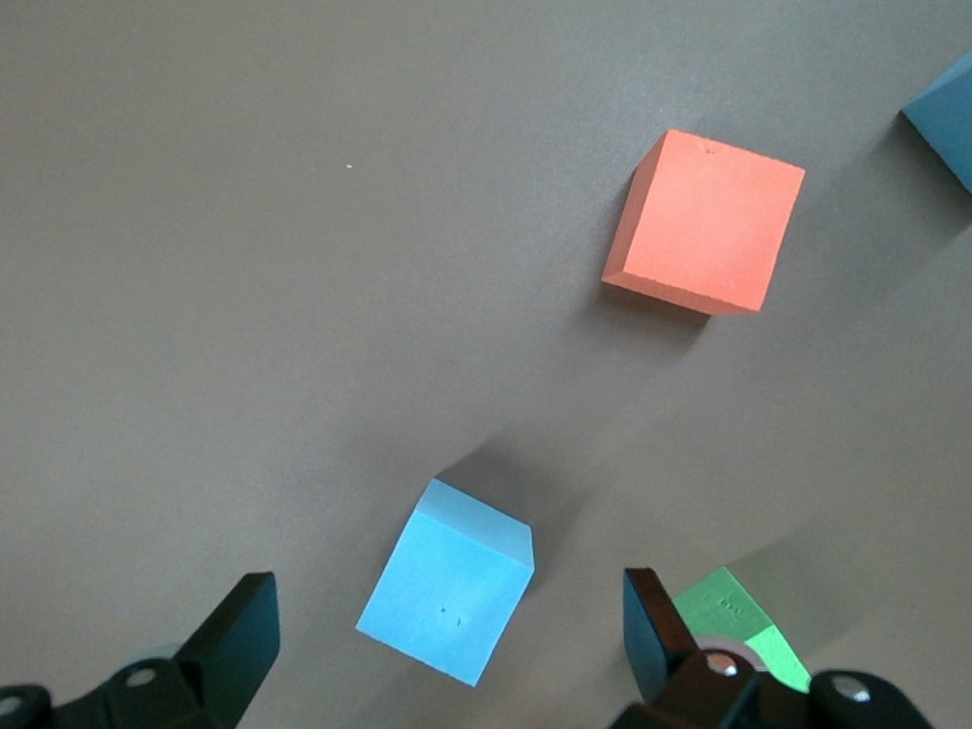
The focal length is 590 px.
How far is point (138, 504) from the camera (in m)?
0.32
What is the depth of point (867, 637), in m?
0.31
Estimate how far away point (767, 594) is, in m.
0.31
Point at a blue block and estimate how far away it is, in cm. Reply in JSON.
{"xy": [457, 573], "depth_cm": 25.6}
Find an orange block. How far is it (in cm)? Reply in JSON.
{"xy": [710, 204], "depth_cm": 24.1}
